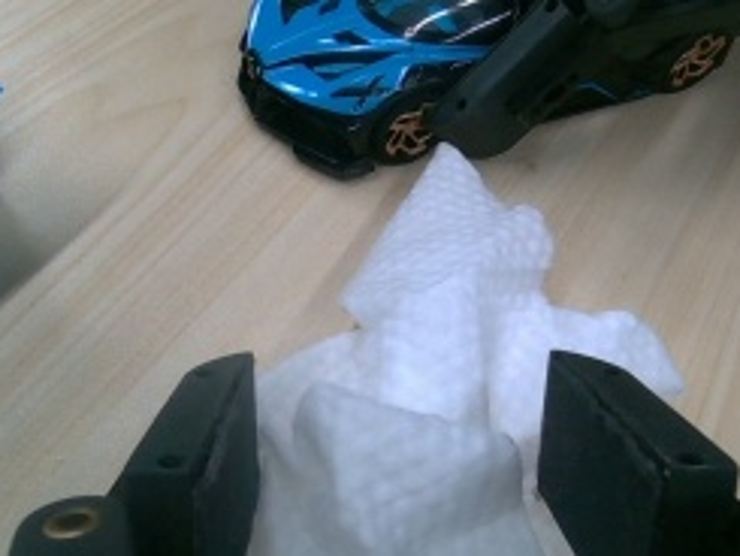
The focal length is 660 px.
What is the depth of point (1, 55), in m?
0.18
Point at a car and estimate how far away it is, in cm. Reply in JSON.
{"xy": [357, 67], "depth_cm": 16.2}
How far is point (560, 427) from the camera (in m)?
0.09
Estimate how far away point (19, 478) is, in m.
0.13
